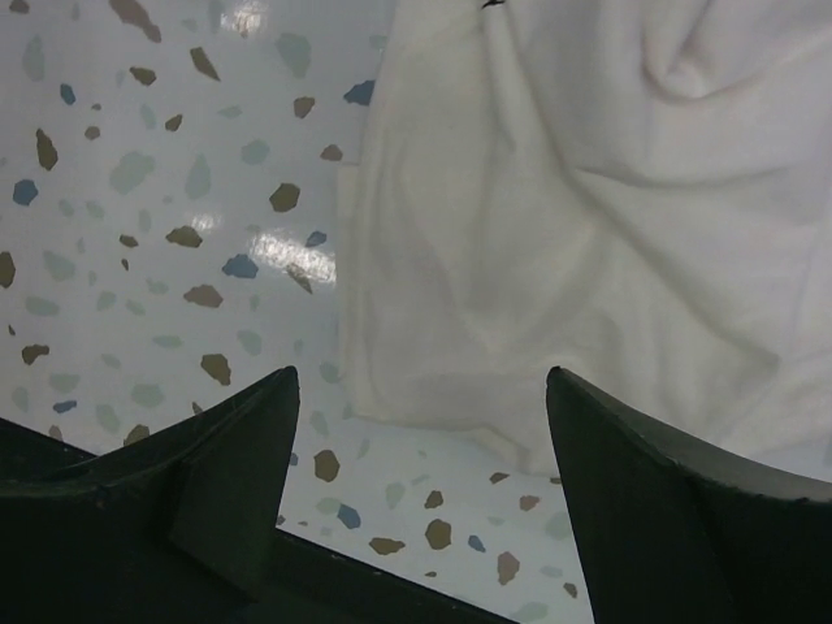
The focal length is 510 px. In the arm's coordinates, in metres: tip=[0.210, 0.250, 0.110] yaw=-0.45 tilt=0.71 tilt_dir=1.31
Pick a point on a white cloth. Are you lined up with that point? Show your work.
White cloth: at (590, 194)
Going straight down, the gripper lands at: (456, 321)
Error right in the picture ≈ 0.059 m
Error up in the picture ≈ 0.059 m
Picture right, in the arm's axes = (cos(yaw), sin(yaw)) = (cos(-0.45), sin(-0.45)) = (0.900, -0.435)
Picture up, in the arm's axes = (-sin(yaw), cos(yaw)) = (0.435, 0.900)
Move = error right * picture right + error up * picture up = 0.059 * (0.900, -0.435) + 0.059 * (0.435, 0.900) = (0.079, 0.027) m
New position = tip + move = (0.210, 0.250) + (0.079, 0.027) = (0.289, 0.277) m
Distance to move = sqrt(0.079^2 + 0.027^2) = 0.083 m
Lined up (within 0.02 m)? 0.083 >= 0.02, so no
